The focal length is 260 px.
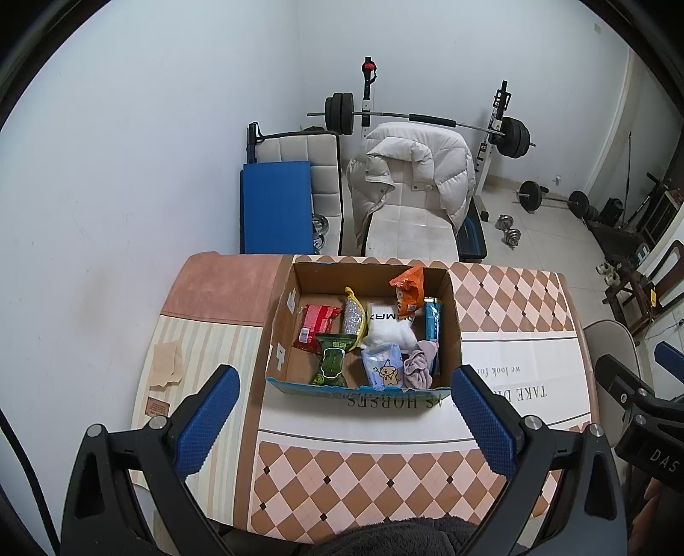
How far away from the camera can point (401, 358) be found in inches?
19.15

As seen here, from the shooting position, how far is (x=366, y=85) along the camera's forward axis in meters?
1.422

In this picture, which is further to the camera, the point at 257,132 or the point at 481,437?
the point at 257,132

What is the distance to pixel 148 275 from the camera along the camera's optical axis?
56.9cm

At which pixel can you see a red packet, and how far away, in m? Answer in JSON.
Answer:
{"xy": [316, 322], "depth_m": 0.562}

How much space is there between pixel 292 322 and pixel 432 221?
3.168 feet

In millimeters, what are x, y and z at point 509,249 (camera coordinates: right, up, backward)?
(1281, 315, -1720)

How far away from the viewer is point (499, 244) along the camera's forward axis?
1746 mm

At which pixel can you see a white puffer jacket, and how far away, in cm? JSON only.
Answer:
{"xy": [453, 168], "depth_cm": 107.0}

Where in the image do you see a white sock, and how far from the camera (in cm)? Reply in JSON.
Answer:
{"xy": [391, 327], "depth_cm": 52.6}

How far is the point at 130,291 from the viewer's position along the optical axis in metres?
0.499

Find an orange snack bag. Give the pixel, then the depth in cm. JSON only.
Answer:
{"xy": [408, 289], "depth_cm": 52.3}

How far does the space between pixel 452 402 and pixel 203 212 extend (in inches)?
36.85

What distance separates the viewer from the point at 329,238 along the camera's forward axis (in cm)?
119.7

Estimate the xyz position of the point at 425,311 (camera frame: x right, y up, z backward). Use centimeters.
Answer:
(17.7, -4.7, -55.1)

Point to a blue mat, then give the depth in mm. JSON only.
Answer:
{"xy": [275, 209], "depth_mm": 1064}

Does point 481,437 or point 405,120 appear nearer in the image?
point 481,437

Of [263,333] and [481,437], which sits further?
[263,333]

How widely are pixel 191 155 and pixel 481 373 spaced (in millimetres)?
1027

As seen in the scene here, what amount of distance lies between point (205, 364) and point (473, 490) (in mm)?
671

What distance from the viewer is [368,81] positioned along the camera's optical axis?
1.399 m

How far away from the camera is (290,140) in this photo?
1020mm

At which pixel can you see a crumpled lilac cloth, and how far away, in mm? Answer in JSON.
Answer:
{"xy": [421, 362], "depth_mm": 456}
